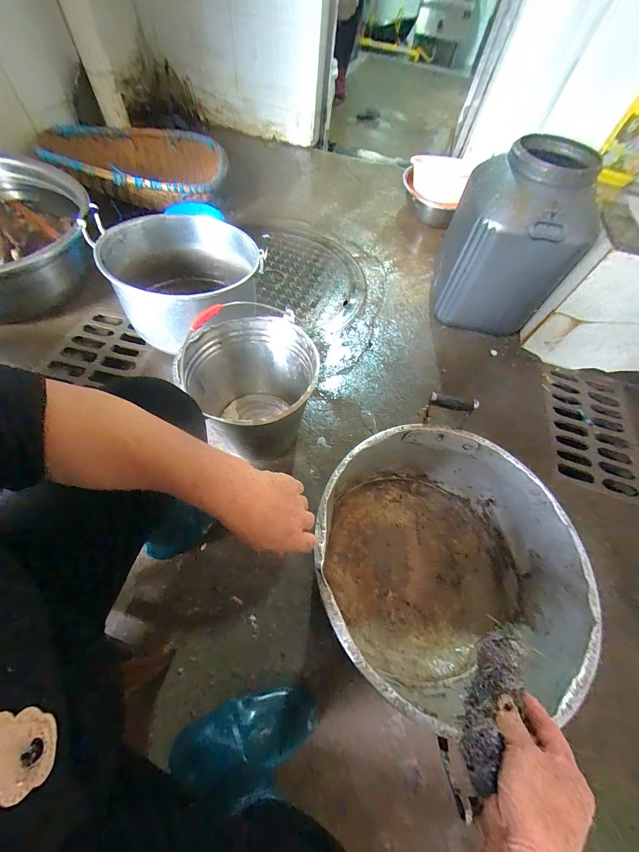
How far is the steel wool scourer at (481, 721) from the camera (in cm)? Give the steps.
Endpoints: (514, 626), (472, 787)
Actual size ≈ 16.8 cm
Size in pixels = √((514 − 472)² + (787 − 626)²) = 166 px
Focal length ≈ 300 px
Depth = focal length × actual size ÷ size in pixels = 300 × 16.8 ÷ 166 = 30.4 cm
